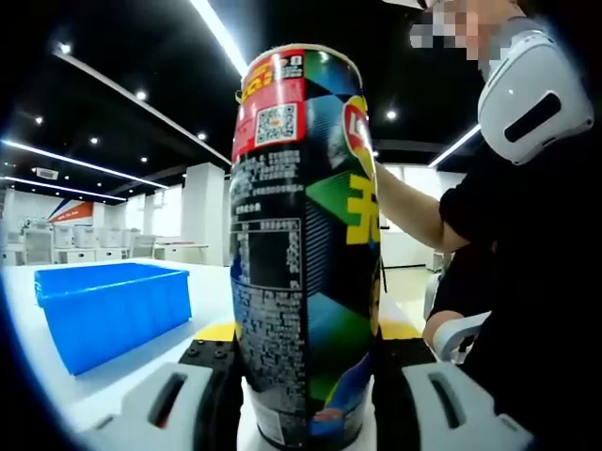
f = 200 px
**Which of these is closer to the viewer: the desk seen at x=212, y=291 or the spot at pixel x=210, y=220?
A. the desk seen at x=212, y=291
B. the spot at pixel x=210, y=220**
A.

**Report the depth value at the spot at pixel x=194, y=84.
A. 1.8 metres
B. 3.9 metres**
A.

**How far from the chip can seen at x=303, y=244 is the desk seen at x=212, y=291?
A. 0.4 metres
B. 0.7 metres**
A.

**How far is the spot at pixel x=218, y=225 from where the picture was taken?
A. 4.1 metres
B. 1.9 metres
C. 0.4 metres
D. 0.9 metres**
A.

